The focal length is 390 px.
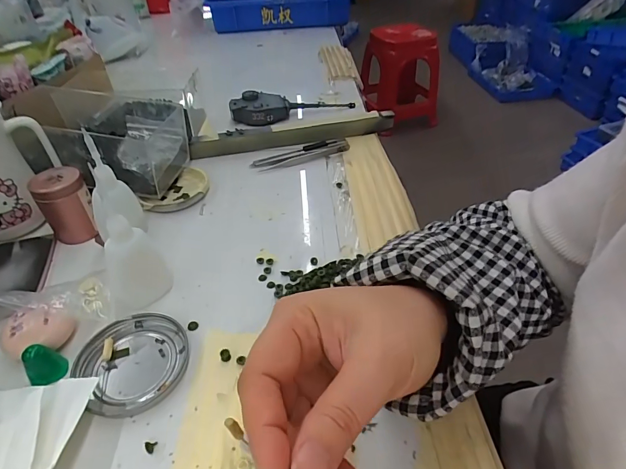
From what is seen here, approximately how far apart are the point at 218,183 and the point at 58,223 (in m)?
0.168

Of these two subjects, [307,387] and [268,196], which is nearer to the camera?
[307,387]

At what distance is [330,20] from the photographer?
1046 mm

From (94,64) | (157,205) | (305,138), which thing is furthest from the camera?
(94,64)

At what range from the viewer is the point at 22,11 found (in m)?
0.614

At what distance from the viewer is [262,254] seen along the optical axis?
0.373 metres

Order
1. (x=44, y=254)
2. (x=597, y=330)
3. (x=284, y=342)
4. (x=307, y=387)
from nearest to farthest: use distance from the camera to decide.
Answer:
(x=284, y=342), (x=307, y=387), (x=597, y=330), (x=44, y=254)

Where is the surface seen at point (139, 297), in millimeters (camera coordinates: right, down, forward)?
(-143, 52, 323)

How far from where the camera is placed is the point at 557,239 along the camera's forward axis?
289mm

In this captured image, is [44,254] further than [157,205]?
No

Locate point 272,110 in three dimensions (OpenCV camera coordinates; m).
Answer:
(-0.060, -0.181, 0.574)

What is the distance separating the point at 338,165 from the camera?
0.489 meters

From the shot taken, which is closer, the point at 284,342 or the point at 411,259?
the point at 284,342

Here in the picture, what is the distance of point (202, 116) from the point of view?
603 mm

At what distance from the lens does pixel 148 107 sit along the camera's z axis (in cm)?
45.5

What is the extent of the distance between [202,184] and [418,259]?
32.5 centimetres

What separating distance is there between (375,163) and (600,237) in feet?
0.922

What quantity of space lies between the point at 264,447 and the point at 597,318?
0.211 meters

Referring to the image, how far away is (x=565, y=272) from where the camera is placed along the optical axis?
29.6 centimetres

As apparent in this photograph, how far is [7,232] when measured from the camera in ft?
1.280

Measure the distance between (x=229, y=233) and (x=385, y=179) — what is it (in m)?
0.195

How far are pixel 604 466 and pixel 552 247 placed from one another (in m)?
0.145

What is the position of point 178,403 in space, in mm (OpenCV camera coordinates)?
(-91, 114, 266)
